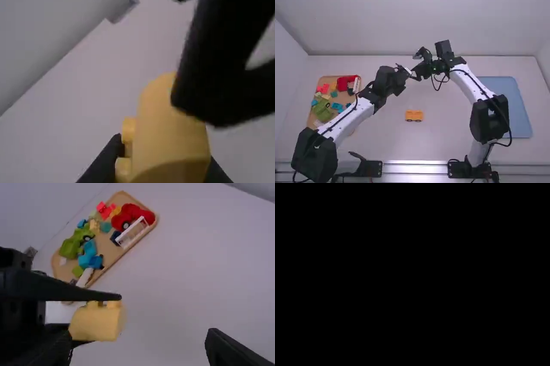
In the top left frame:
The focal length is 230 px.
Next target the rounded yellow block at (171, 144): what gripper-frame move gets the fingertips there? (Unit: inches) Right by 0.2 inches / up by 1.2 inches / back by 1.2 inches.
